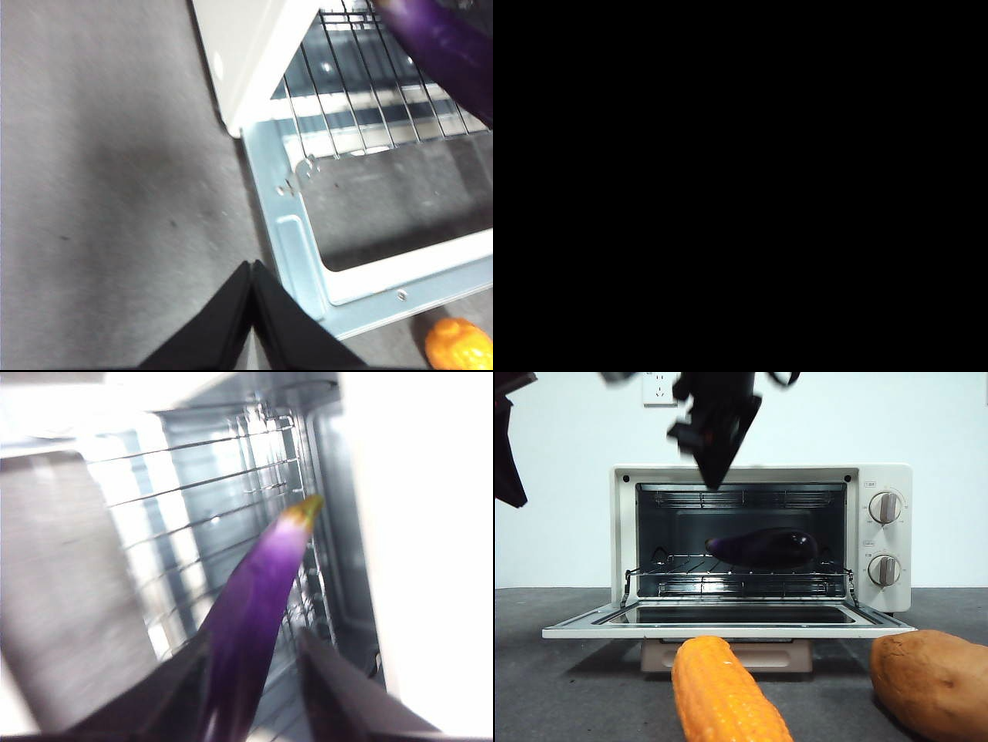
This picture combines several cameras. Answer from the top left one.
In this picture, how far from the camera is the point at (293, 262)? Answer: 24.1 cm
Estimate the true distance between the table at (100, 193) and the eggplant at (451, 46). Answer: 28.4 cm
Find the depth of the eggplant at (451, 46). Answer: 26.0 cm
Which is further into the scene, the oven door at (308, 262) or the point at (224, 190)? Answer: the point at (224, 190)
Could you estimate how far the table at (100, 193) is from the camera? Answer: 26.5 cm
